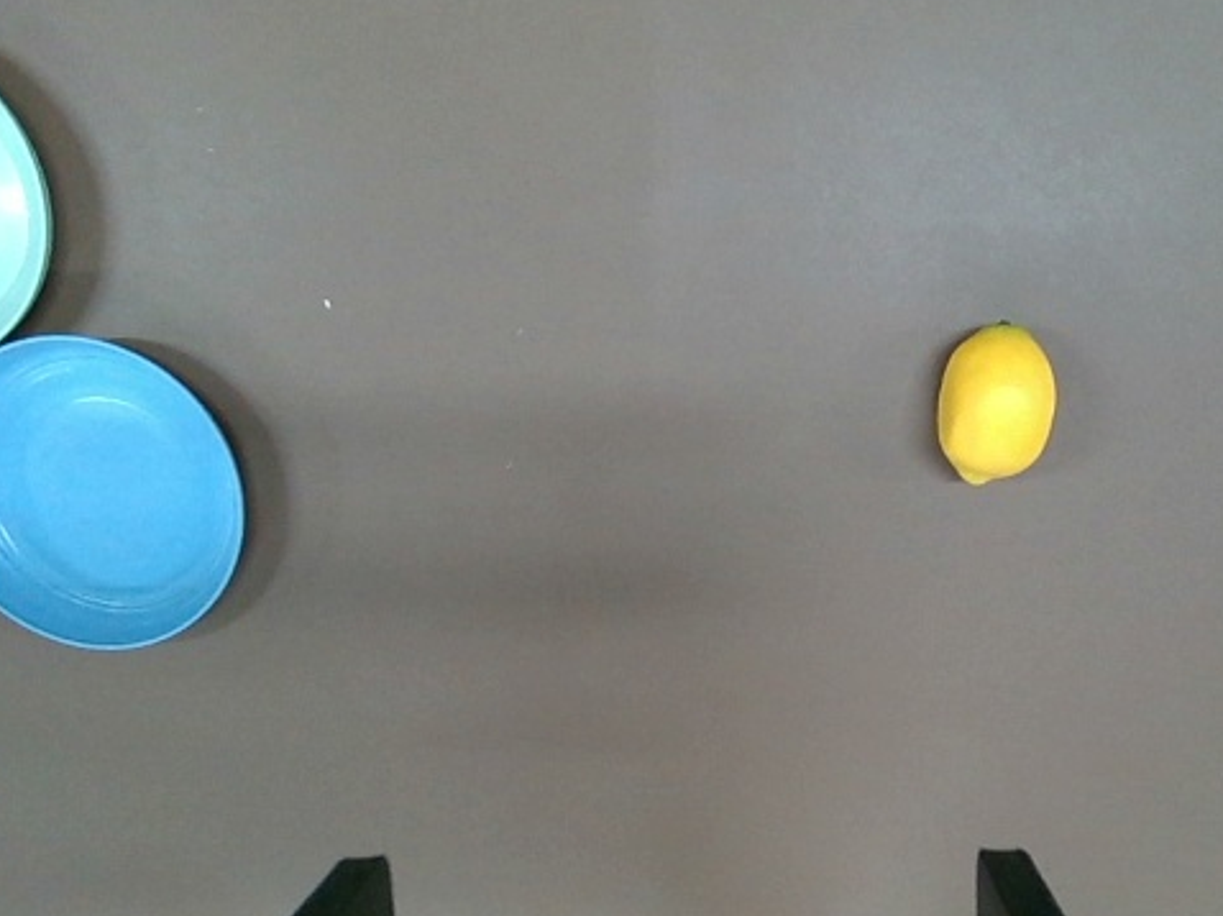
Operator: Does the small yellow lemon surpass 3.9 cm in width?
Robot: Yes.
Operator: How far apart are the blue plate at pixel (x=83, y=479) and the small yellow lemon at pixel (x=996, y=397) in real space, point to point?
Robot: Approximately 56 cm.
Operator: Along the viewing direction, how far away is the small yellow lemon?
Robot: Approximately 53 cm.
